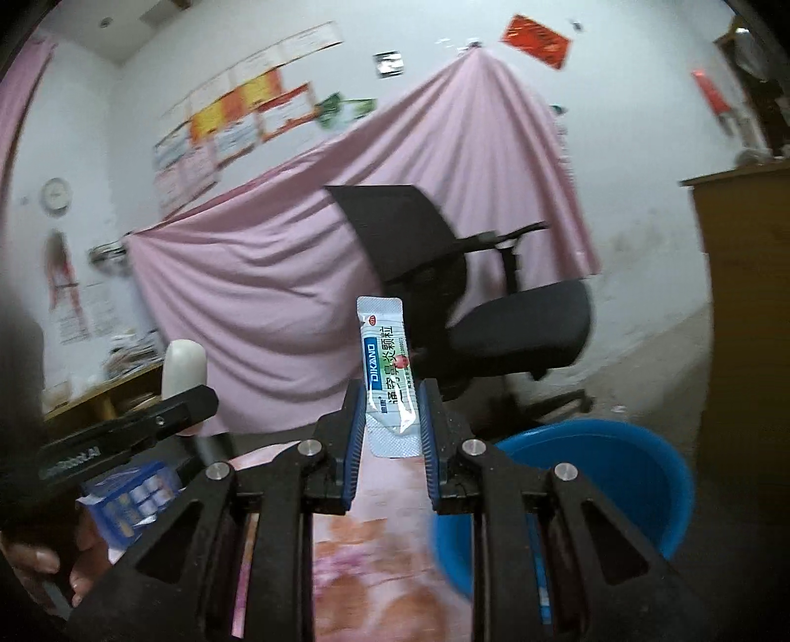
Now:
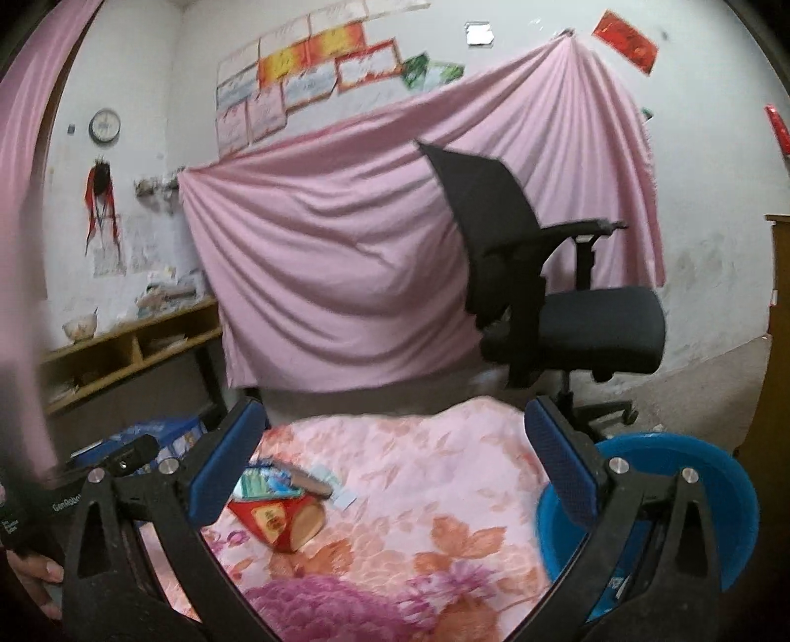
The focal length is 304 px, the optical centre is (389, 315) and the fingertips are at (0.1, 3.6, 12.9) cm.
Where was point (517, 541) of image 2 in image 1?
[396, 530]
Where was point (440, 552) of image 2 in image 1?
[333, 541]
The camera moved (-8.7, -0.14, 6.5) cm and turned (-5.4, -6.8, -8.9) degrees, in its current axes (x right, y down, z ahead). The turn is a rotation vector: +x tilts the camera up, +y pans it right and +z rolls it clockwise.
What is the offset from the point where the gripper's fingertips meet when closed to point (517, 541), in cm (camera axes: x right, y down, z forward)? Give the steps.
In image 1: (396, 530)
Lens distortion: too large to triangulate
Estimated depth ≈ 15.8 cm
Right of the camera ≈ 9.1 cm
Down from the camera ≈ 16.2 cm
From the fingertips = (right, down, depth) - fingertips = (9.1, 16.2, 15.8) - (0.1, 3.6, 12.9) = (9.0, 12.6, 2.9) cm
If I closed now, would that point be between the fingertips? no
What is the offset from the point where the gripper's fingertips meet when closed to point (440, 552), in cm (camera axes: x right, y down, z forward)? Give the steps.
In image 1: (333, 541)
Lens distortion: too large to triangulate
Estimated depth ≈ 16.4 cm
Right of the camera ≈ 3.6 cm
Down from the camera ≈ 16.8 cm
From the fingertips = (right, down, depth) - fingertips = (3.6, 16.8, 16.4) - (0.1, 3.6, 12.9) = (3.5, 13.2, 3.5) cm
If I closed now, would that point be between the fingertips? no
